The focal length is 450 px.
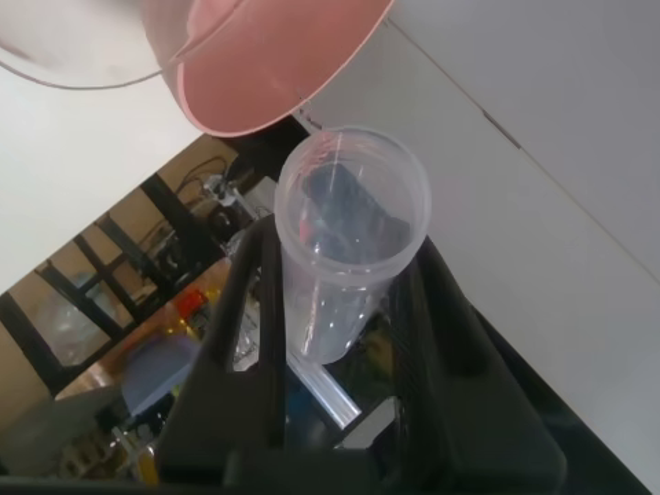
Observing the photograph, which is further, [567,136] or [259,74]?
[567,136]

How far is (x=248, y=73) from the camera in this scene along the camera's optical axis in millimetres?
262

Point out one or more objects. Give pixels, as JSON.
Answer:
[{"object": "tube", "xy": [348, 235]}]

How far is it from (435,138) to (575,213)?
0.149m

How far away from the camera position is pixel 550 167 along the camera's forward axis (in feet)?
1.304

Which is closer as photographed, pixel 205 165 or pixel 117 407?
pixel 205 165

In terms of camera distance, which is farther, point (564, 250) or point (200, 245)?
point (200, 245)

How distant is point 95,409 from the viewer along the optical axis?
3.336 meters

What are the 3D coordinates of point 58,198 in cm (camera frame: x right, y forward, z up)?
(-19.0, 29.7, 3.4)

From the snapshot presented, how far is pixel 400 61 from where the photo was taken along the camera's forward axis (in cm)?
44.3

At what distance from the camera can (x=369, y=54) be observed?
46.6 cm

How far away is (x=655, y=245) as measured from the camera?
1.228ft

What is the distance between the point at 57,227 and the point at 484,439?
0.345m

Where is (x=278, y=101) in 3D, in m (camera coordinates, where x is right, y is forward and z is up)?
(-0.031, 0.267, 0.088)

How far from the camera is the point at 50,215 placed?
30.3 centimetres

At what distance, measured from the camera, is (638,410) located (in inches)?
17.84

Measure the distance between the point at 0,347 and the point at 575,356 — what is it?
2.389 m

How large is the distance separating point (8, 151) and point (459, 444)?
26.8 centimetres
